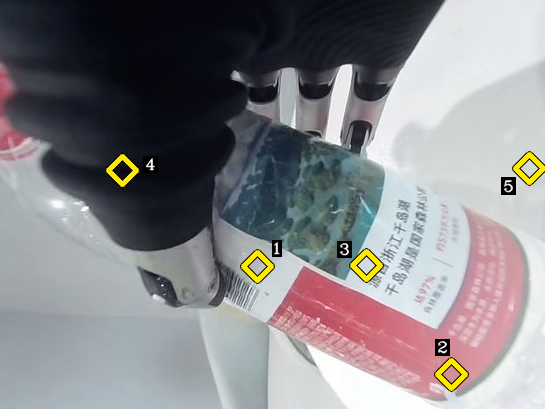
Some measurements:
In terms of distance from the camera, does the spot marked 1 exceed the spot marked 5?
no
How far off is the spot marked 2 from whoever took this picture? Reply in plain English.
About 7.3cm from the camera.
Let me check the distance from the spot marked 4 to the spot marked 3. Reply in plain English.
My estimate is 6.4cm.
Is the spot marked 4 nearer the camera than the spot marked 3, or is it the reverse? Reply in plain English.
The spot marked 4 is the nearer one.
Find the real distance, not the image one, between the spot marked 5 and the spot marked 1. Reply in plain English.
That's roughly 14.8cm.
